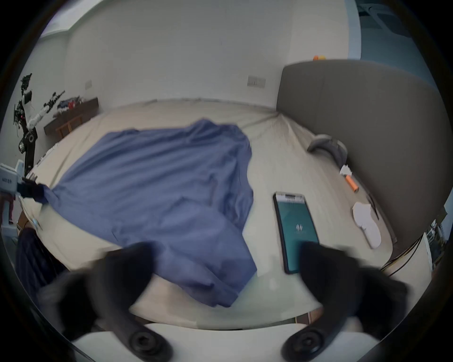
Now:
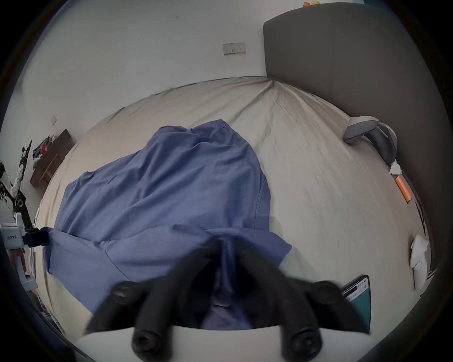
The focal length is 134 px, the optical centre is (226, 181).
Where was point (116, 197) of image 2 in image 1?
[166, 142]
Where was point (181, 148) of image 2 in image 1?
[212, 130]
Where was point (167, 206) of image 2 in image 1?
[202, 148]
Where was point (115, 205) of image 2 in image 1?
[165, 145]
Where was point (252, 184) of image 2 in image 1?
[244, 150]
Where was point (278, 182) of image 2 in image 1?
[257, 153]
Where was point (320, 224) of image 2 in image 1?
[274, 169]
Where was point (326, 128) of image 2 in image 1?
[297, 143]
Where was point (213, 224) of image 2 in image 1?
[224, 155]
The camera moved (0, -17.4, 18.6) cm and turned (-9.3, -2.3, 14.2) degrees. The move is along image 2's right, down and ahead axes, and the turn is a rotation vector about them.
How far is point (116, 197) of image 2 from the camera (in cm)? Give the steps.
Same point in image 1: (166, 142)
Lens distortion: too large to triangulate
Estimated depth ~ 20.6 cm
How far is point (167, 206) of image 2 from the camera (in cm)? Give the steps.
Same point in image 1: (202, 148)
Lens distortion: small
With the camera's turn undone = (202, 148) rotated by (9.3, 2.3, -14.2) degrees = (196, 131)
Shift in y = 131 - 206 = -75 px
Pixels from centre = 131 - 181 = -50 px
Depth = (focal length * move down - pixels from centre * move ahead) / shift = (134 * (-17.4) - (-50) * 18.6) / (-75) = (-2331.6 - (-930)) / (-75) = -1401.6 / (-75) = 18.7 cm
